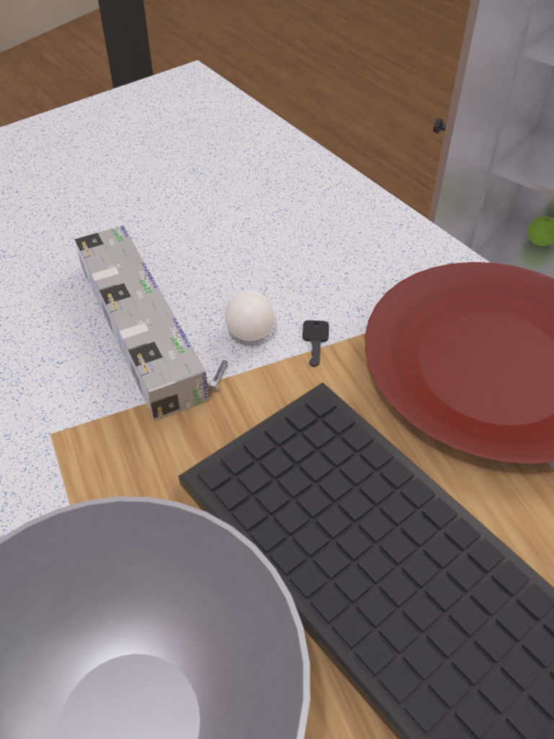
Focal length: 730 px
need width of the ball
No need to be exact.

Approx. 39 mm.

